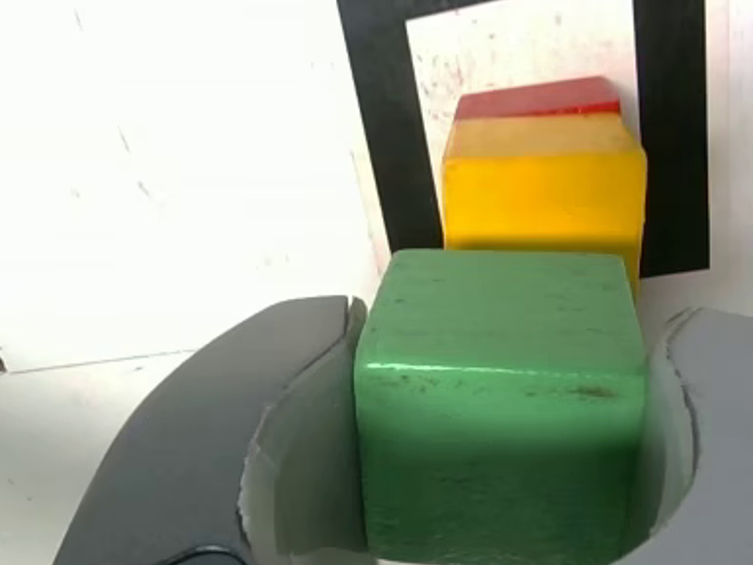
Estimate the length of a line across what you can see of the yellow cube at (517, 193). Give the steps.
Physical size ≈ 4.0 cm
Edges: (442, 188), (644, 204)
Size in pixels = √((644 - 442)² + (204 - 188)²) = 203 px
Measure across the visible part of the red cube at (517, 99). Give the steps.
Physical size ≈ 4.4 cm
Edges: (457, 103), (619, 93)
Size in pixels = √((619 - 457)² + (103 - 93)²) = 162 px
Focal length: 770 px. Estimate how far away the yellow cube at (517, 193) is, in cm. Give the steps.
Distance = focal length · physical size / size in pixels = 770 · 4.0 / 203 = 15.2 cm
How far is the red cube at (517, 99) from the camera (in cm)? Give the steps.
Distance = focal length · physical size / size in pixels = 770 · 4.4 / 162 = 20.9 cm
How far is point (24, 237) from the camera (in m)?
0.269
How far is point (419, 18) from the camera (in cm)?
21.5
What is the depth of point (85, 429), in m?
0.308
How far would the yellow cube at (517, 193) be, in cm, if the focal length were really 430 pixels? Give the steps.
Distance = focal length · physical size / size in pixels = 430 · 4.0 / 203 = 8.5 cm
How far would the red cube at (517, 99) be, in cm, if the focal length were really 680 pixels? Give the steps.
Distance = focal length · physical size / size in pixels = 680 · 4.4 / 162 = 18.5 cm
